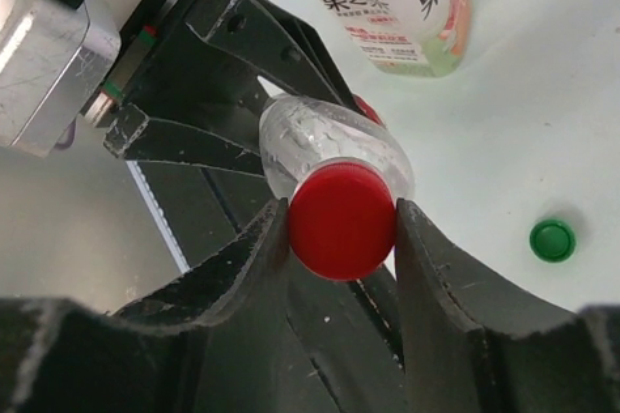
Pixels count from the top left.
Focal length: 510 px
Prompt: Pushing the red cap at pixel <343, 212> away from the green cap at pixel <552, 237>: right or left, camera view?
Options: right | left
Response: left

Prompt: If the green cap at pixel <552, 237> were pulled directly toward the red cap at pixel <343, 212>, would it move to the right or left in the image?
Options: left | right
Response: left

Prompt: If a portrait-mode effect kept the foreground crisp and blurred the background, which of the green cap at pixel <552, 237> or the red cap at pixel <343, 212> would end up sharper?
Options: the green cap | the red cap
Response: the red cap

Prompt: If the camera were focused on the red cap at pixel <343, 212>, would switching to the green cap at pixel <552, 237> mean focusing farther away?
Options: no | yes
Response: yes

